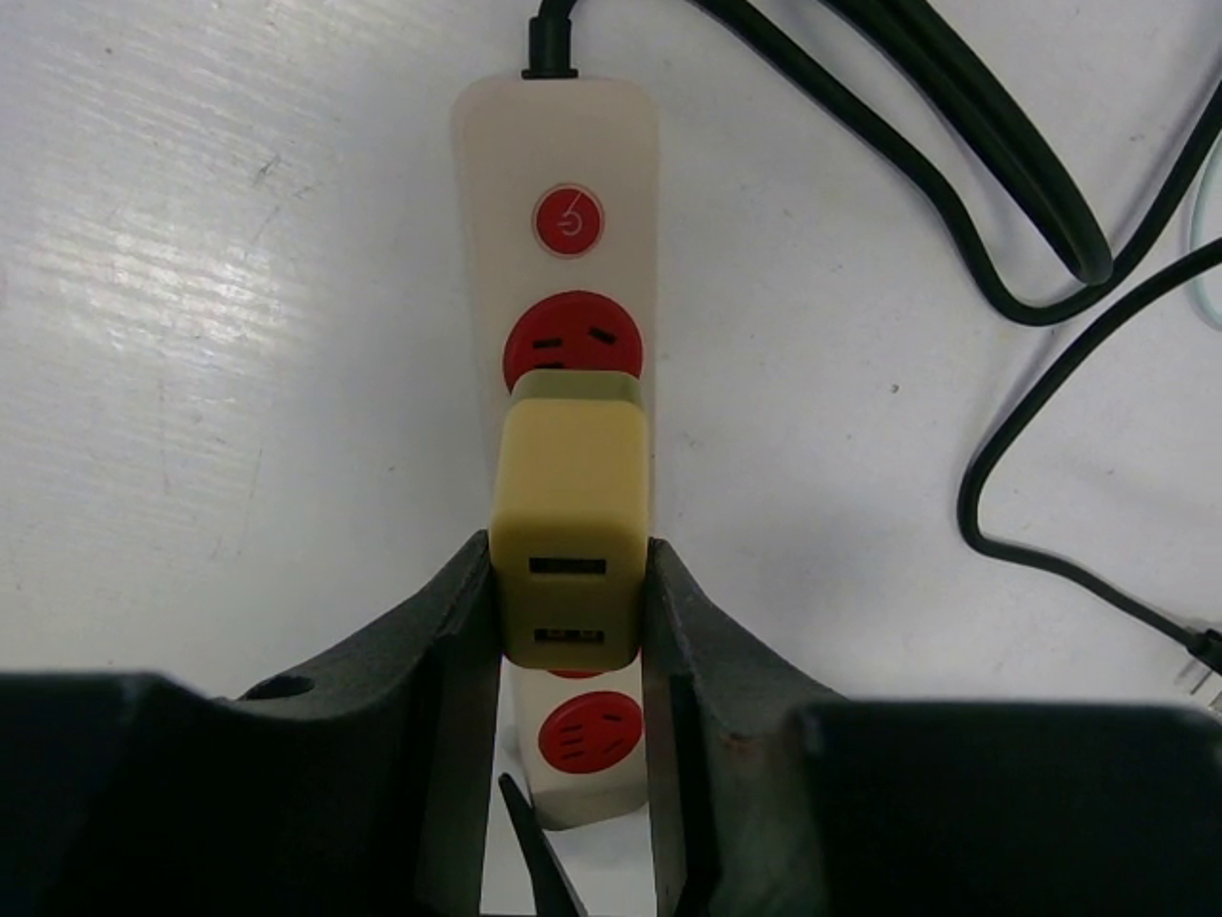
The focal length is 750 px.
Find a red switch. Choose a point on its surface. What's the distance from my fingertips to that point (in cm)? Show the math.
Where the fingertips would meet: at (578, 552), depth ~ 14.9 cm
Red switch: at (566, 214), depth ~ 17.8 cm
Ahead = object depth - fingertip depth = 17.8 - 14.9 = 2.9 cm
Right of the fingertips ~ -0.4 cm
Down from the fingertips ~ -7.7 cm
Total distance = sqrt(ahead**2 + right**2 + down**2) = sqrt(2.9**2 + (-0.4)**2 + (-7.7)**2) = 8.2 cm
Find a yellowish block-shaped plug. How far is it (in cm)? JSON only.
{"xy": [569, 511], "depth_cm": 12.9}
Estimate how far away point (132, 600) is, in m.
0.23
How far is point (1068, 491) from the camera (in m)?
0.31
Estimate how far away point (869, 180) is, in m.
0.23
